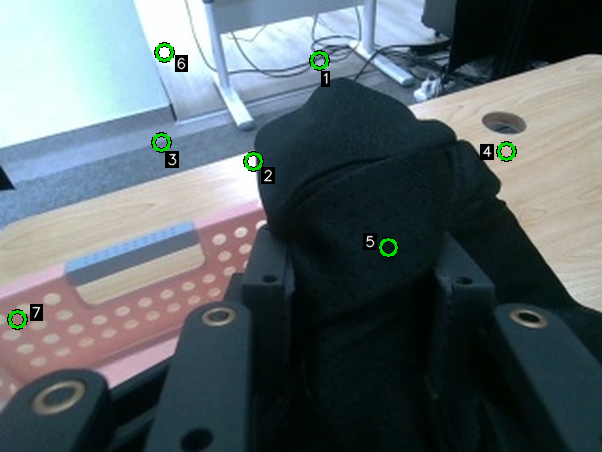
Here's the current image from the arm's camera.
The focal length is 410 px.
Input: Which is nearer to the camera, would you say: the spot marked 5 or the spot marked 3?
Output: spot marked 5
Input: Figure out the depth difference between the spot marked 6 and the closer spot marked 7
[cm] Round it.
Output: 205
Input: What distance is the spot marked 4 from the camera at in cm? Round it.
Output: 43
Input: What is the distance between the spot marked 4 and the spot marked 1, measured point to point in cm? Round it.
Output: 185
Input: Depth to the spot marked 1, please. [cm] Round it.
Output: 211
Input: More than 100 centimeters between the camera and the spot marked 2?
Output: No.
